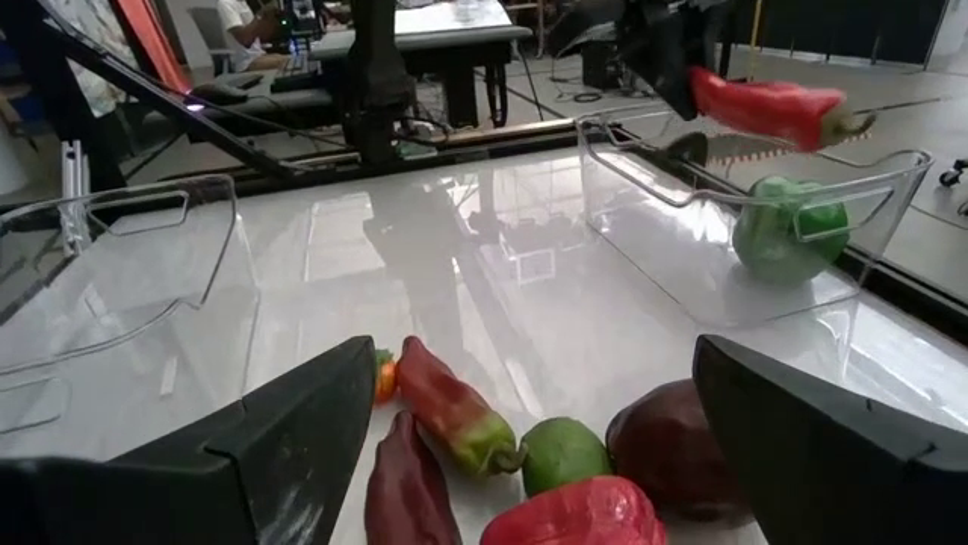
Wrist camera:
Q1. How far do I need to slide sideways to line up with the round green toy pepper at (784, 227) in millimeters?
A1. Estimate: 205 mm right.

Q2. How far in front of the end effector tip, along its axis, is the round green toy pepper at (784, 227) in millimeters?
A2. I'd say 252 mm.

